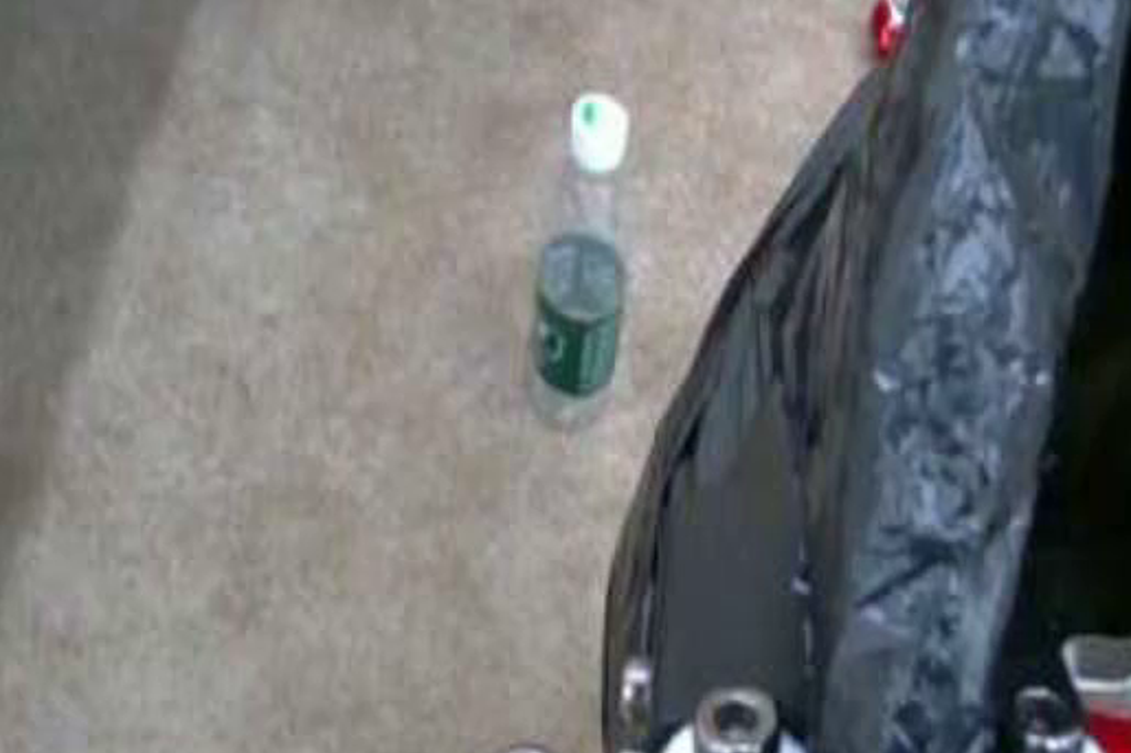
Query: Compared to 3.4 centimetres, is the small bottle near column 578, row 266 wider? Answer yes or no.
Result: yes
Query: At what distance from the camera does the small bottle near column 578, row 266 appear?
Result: Approximately 654 millimetres.
